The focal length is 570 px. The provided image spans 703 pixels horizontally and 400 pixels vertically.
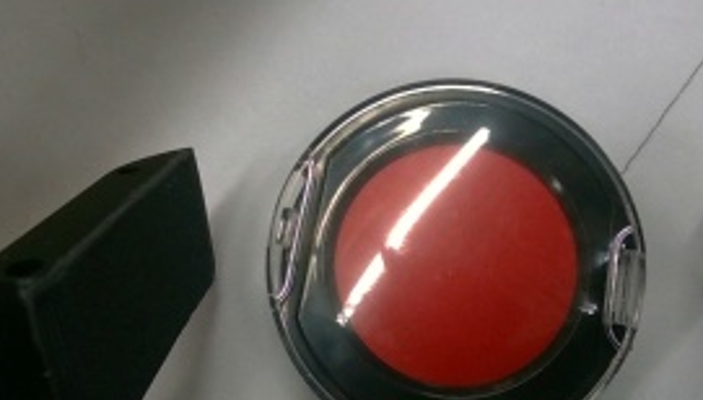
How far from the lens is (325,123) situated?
0.107 meters

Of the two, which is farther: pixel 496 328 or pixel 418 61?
pixel 418 61

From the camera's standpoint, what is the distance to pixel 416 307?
90mm

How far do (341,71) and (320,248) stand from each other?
0.118 feet

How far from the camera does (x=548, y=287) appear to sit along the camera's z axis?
0.088 metres

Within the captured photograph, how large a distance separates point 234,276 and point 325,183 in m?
0.024

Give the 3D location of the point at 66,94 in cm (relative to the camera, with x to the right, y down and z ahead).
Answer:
(-5.2, -1.9, 11.3)

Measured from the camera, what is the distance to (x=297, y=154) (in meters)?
0.106

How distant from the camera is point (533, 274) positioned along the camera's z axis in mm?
89

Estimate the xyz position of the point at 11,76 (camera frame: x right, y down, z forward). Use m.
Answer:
(-0.063, -0.023, 0.115)

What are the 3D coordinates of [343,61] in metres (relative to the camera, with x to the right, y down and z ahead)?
(-0.001, -0.026, 0.109)

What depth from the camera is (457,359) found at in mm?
87

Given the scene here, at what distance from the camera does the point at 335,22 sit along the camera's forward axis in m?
0.111

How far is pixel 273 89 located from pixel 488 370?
0.209 feet

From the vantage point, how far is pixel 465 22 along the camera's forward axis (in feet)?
0.357

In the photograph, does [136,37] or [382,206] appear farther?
[136,37]

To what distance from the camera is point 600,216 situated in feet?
0.293

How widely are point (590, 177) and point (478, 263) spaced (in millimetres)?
24

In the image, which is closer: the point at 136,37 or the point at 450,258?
the point at 450,258

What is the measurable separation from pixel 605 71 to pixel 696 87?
0.059ft
